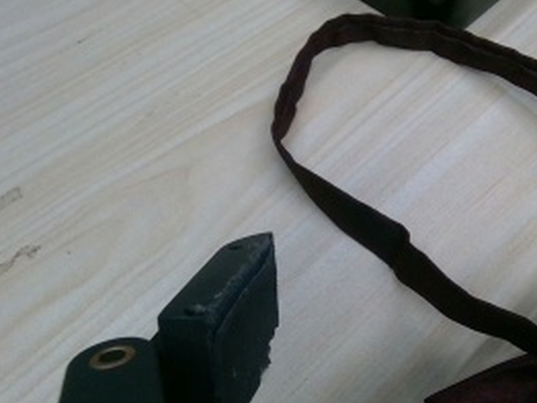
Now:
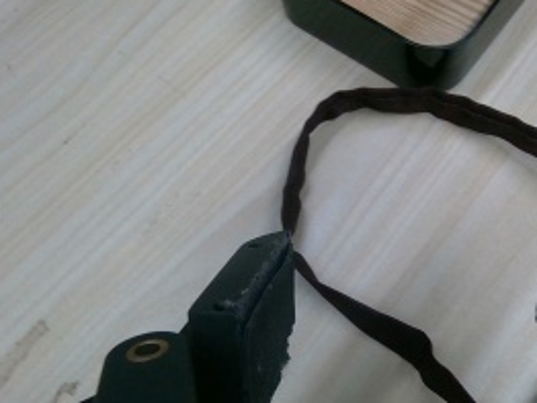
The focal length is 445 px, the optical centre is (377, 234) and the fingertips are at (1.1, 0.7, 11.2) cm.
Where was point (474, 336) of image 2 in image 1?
[455, 245]
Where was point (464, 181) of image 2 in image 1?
[458, 110]
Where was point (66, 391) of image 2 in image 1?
[25, 254]
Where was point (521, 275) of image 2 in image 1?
[508, 195]
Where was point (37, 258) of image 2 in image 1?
[27, 134]
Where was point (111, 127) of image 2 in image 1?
[126, 34]
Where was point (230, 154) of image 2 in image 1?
[235, 66]
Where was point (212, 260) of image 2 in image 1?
[199, 153]
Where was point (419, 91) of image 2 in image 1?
[423, 23]
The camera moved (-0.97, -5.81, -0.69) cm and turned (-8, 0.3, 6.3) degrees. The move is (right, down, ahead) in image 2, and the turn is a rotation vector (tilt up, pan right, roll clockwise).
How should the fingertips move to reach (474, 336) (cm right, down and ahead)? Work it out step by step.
Same point in image 1: (455, 245)
Lens distortion: small
Without the rotation = (455, 245) rotated by (8, -0.3, -6.3) degrees = (450, 174)
Disparity in y = 174 - 336 = -162 px
Pixels from centre = 174 - 234 = -60 px
Depth = (focal length · move down - pixels from centre · move ahead) / disparity = (445 · (-5.81) - (-60) · (-0.69)) / (-162) = (-2585.45 - 41.4) / (-162) = -2626.85 / (-162) = 16.2 cm
Right of the camera = (x - centre x) · depth / focal length = (474 - 377) · 16.2 / 445 = 3.5 cm
Down from the camera = (y - centre y) · depth / focal length = (336 - 234) · 16.2 / 445 = 3.7 cm
Offset = (right, down, depth) - fingertips = (3.5, 3.7, 16.2) - (1.1, 0.7, 11.2) = (2.4, 3.0, 5.0) cm
If I closed now, would that point be between the fingertips? no
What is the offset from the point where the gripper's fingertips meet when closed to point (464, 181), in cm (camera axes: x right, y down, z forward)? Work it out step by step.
Same point in image 1: (458, 110)
Lens distortion: small
Without the rotation = (458, 110) rotated by (8, -0.3, -6.3) degrees = (441, 31)
Disparity in y = 31 - 181 = -150 px
Pixels from centre = 31 - 234 = -203 px
Depth = (focal length · move down - pixels from centre · move ahead) / disparity = (445 · (-5.81) - (-203) · (-0.69)) / (-150) = (-2585.45 - 140.07) / (-150) = -2725.52 / (-150) = 18.2 cm
Right of the camera = (x - centre x) · depth / focal length = (464 - 377) · 18.2 / 445 = 3.6 cm
Down from the camera = (y - centre y) · depth / focal length = (181 - 234) · 18.2 / 445 = -2.2 cm
Offset = (right, down, depth) - fingertips = (3.6, -2.2, 18.2) - (1.1, 0.7, 11.2) = (2.5, -2.9, 7.0) cm
If I closed now, would that point be between the fingertips? no
